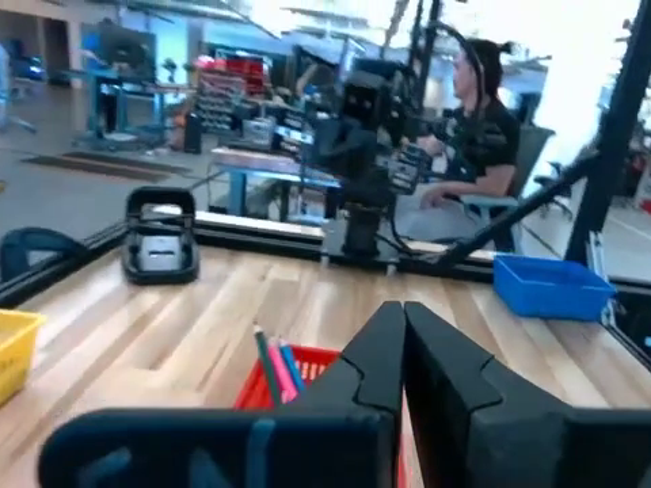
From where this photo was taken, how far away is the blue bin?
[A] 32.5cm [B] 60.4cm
[B]
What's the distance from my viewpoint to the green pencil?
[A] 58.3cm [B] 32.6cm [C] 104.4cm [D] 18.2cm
[B]
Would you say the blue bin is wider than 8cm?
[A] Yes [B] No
[A]
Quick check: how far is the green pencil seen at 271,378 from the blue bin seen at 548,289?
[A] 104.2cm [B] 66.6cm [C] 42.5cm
[C]
